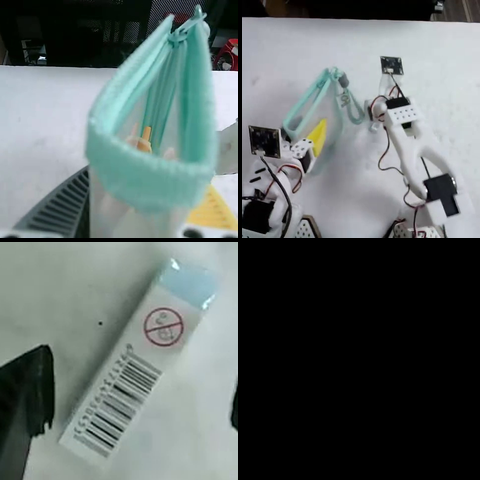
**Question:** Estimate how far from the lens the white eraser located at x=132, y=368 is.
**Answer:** ~16.9 cm.

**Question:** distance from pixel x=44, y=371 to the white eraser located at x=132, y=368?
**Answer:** ~3.9 cm.

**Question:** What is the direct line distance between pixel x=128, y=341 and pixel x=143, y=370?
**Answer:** ~1.0 cm.

